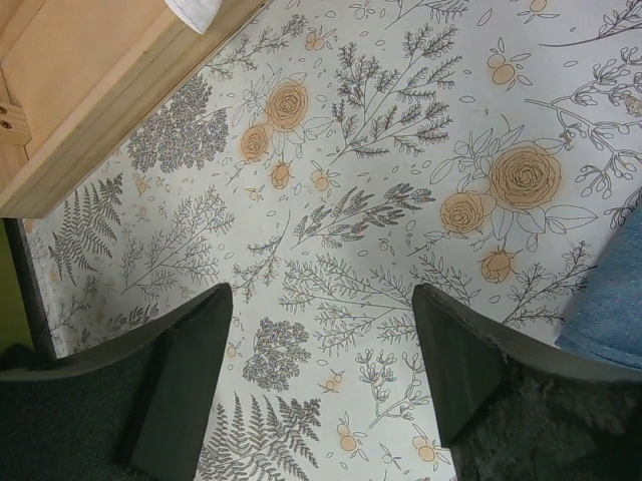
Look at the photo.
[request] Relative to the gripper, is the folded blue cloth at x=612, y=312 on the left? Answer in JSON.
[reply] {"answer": false}
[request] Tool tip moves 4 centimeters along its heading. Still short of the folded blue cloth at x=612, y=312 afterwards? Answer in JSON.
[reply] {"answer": false}
